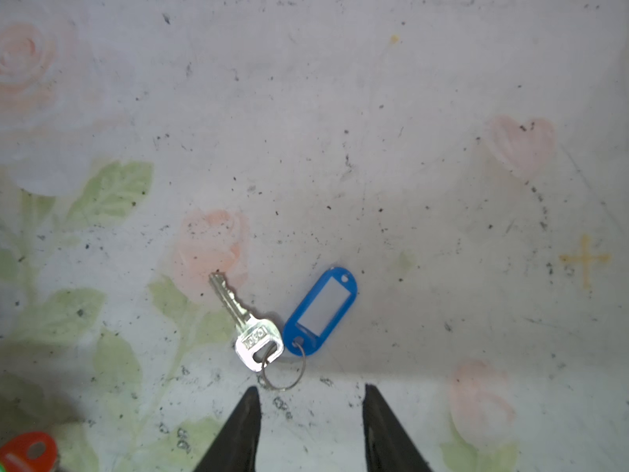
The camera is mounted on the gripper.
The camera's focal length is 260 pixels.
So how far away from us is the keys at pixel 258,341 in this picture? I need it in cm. About 13.8 cm from the camera.
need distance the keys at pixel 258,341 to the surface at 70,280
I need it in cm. Estimated: 10.8 cm.
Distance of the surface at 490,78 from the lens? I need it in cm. The camera is 15.0 cm from the surface at 490,78.
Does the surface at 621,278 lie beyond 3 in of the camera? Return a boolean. True
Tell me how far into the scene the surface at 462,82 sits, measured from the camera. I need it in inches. It's about 5.9 in away.
